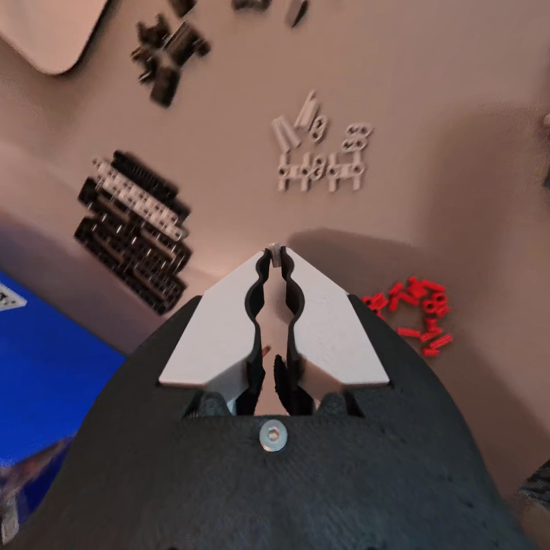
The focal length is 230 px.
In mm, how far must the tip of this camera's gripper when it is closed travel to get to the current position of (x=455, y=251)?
123

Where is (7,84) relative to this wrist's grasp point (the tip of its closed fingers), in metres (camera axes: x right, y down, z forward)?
(-0.227, -0.146, 0.044)

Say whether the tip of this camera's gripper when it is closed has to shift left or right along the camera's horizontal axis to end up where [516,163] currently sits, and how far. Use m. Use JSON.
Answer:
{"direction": "right", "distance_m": 0.150}

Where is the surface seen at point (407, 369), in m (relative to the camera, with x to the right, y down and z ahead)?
(0.038, 0.027, 0.066)

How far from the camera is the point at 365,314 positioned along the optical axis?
0.09 m

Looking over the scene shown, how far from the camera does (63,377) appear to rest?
0.545ft

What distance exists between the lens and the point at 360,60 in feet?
0.49

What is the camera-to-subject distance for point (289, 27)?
15.4 centimetres

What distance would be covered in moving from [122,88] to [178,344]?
0.22m

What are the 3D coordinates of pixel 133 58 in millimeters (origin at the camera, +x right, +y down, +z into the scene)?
(-104, -159, 169)

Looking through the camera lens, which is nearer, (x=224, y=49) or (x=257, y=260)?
(x=257, y=260)

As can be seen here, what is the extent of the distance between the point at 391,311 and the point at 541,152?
0.13m

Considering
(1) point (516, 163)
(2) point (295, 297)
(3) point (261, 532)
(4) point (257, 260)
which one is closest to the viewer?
(3) point (261, 532)

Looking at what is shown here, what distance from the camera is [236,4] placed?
0.15m

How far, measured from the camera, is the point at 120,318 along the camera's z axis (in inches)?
8.37

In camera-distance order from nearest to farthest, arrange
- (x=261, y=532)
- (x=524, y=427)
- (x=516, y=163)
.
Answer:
(x=261, y=532)
(x=516, y=163)
(x=524, y=427)

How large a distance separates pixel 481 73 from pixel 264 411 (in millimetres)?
283

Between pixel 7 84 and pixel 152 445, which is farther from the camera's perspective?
pixel 7 84

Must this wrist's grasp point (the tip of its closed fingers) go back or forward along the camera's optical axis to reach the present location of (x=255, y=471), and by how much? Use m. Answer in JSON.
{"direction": "back", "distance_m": 0.108}

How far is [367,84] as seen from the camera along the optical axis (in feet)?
0.50

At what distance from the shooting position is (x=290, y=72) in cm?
15.8

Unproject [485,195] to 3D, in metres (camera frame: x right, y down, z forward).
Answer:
(0.136, -0.051, 0.149)

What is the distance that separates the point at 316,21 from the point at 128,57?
141mm

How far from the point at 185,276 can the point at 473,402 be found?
241 millimetres

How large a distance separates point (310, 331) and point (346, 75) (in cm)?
17.2

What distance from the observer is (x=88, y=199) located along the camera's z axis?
19.0 centimetres

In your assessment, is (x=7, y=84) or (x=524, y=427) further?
(x=7, y=84)
